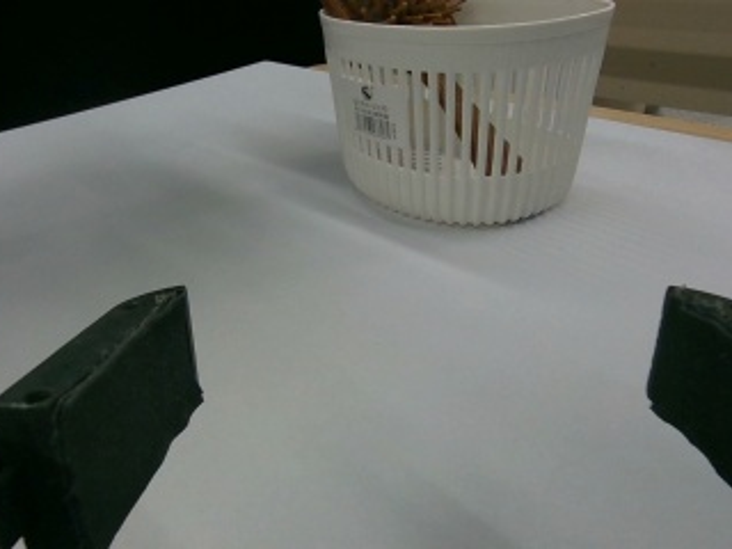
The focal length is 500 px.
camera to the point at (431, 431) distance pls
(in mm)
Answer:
166
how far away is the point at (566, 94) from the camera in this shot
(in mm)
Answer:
237
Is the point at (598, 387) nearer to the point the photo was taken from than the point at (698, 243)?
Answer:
yes
